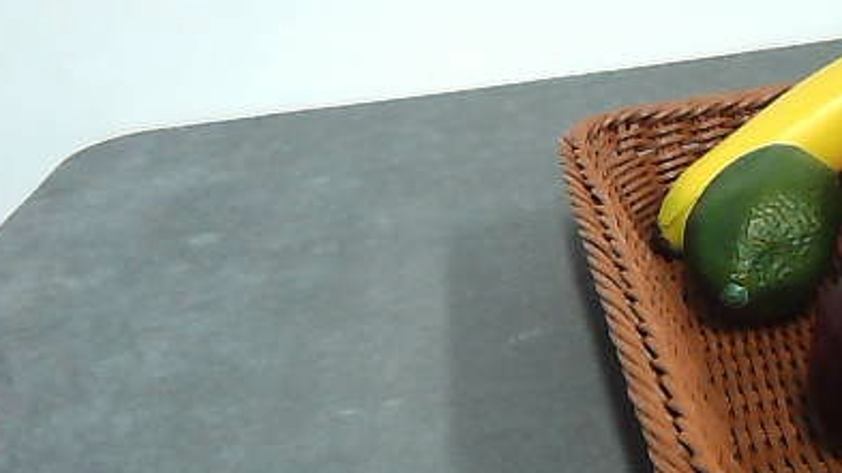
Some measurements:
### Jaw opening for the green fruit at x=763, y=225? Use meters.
0.053

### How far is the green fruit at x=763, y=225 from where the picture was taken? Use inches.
13.7

